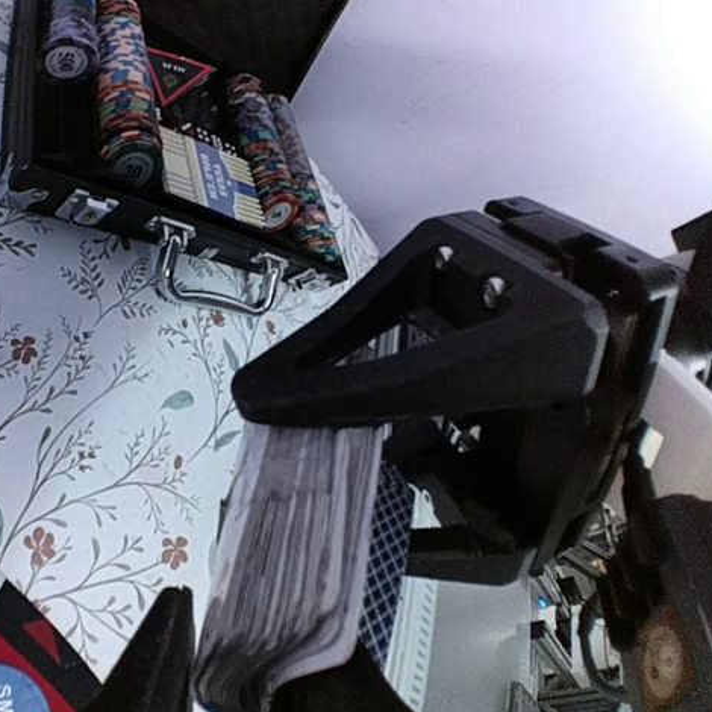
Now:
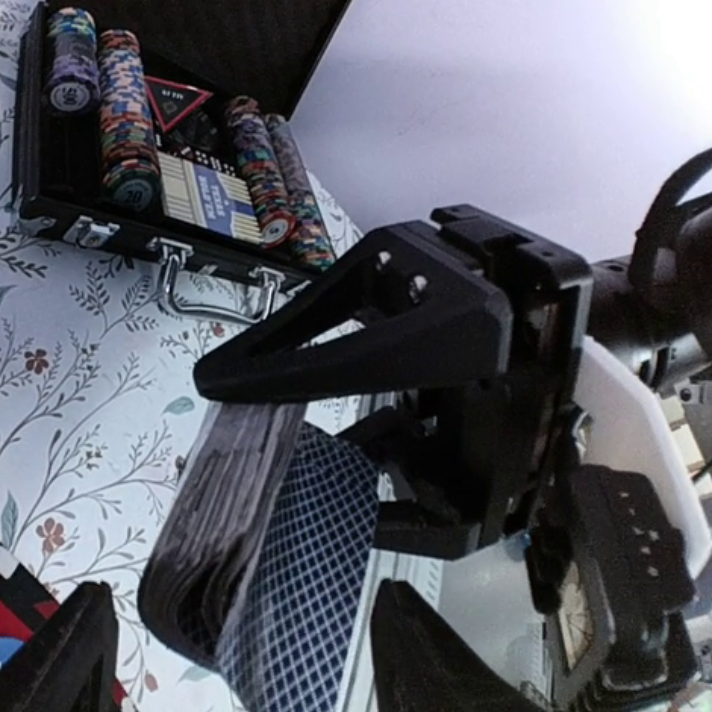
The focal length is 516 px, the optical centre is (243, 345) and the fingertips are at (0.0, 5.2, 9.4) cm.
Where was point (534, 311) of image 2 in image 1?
[614, 322]
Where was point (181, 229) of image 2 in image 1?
[183, 208]
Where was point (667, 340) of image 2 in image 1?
out of view
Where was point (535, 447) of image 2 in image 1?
[600, 468]
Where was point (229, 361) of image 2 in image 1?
[276, 375]
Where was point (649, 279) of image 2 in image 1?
[709, 284]
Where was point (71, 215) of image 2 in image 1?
[66, 188]
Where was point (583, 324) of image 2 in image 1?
[663, 337]
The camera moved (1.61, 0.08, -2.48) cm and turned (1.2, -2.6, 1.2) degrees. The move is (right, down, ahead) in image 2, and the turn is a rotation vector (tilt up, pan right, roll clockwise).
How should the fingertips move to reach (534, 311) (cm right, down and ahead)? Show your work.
Match in image 1: (614, 322)
Lens distortion: too large to triangulate
Estimated depth: about 11.7 cm
Right of the camera: about 7.4 cm
Down from the camera: about -0.9 cm
Offset = (right, down, depth) - fingertips = (7.4, -0.9, 11.7) - (0.0, 5.2, 9.4) = (7.4, -6.1, 2.3) cm
If I closed now, would that point be between the fingertips? no
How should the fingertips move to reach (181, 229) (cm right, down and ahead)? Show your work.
Match in image 1: (183, 208)
Lens distortion: small
Without the rotation = (183, 208) rotated by (-1.2, 2.6, -1.2) degrees = (204, 221)
Parallax in x = 204 - 181 = 23 px
Pixels from centre = 204 - 243 = -39 px
Depth = (focal length * move right - pixels from centre * move ahead) / parallax = (516 * 1.61 - (-39) * (-2.48)) / 23 = (830.76 - 96.72) / 23 = 734.04 / 23 = 31.9 cm
Right of the camera = (x - centre x) * depth / focal length = (181 - 243) * 31.9 / 516 = -3.8 cm
Down from the camera = (y - centre y) * depth / focal length = (229 - 345) * 31.9 / 516 = -7.2 cm
Offset = (right, down, depth) - fingertips = (-3.8, -7.2, 31.9) - (0.0, 5.2, 9.4) = (-3.8, -12.4, 22.5) cm
If I closed now, would that point be between the fingertips? no
